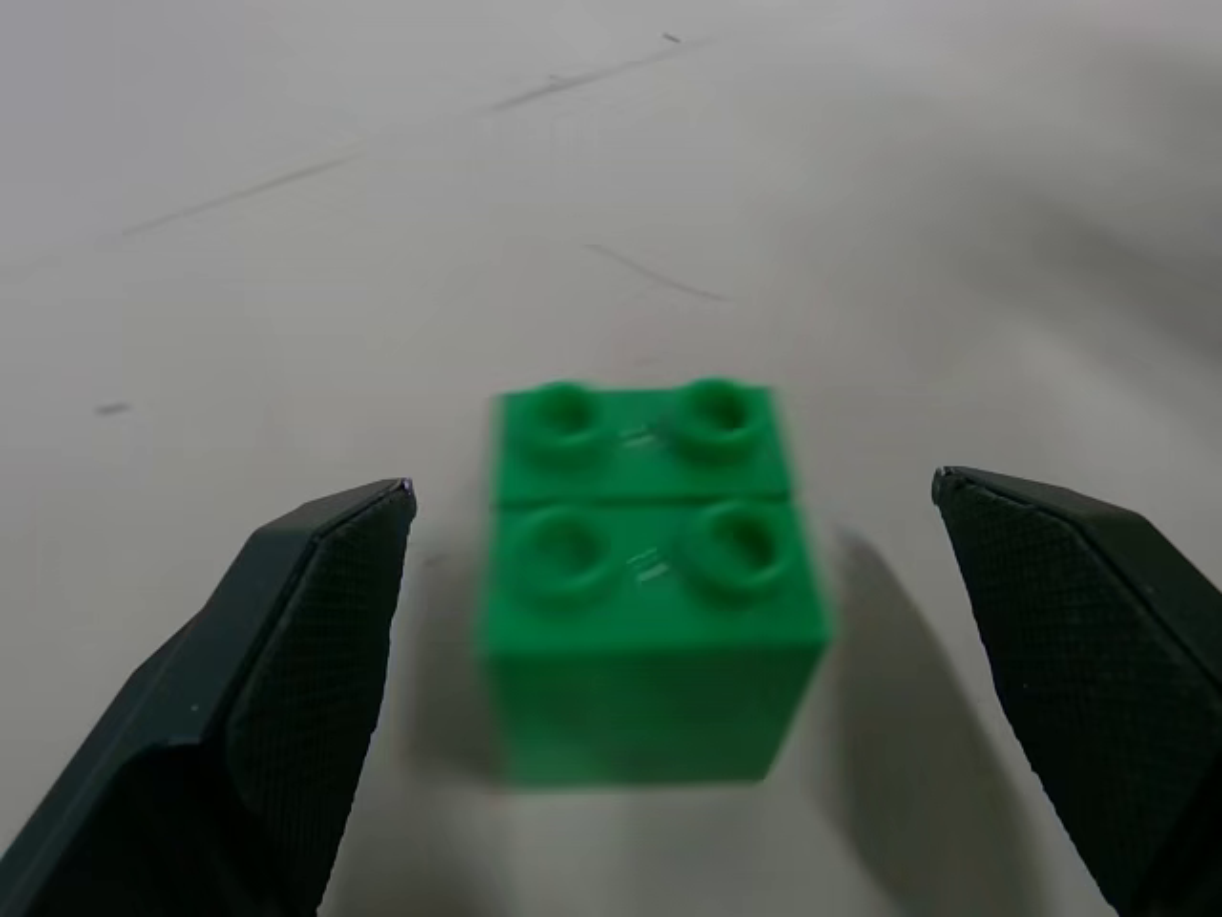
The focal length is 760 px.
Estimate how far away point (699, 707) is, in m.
0.083
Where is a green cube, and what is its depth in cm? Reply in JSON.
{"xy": [655, 631], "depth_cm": 7.4}
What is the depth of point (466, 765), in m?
0.094
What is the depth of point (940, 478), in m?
0.099
